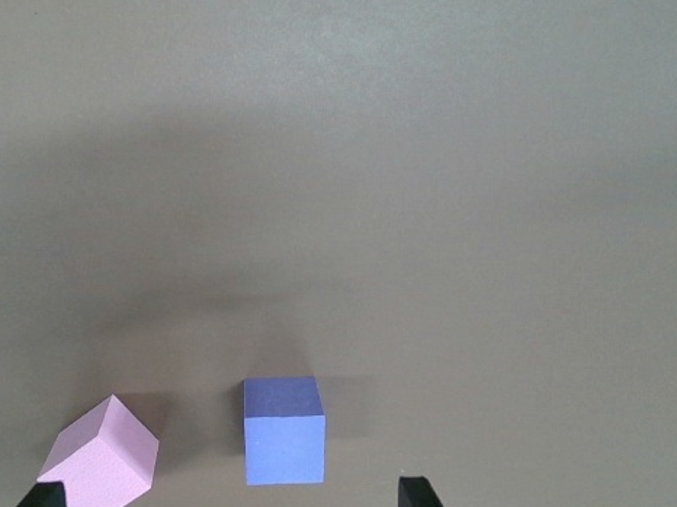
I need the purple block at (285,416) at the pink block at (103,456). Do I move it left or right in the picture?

left

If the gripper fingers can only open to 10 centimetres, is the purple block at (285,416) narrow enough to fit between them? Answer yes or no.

Yes

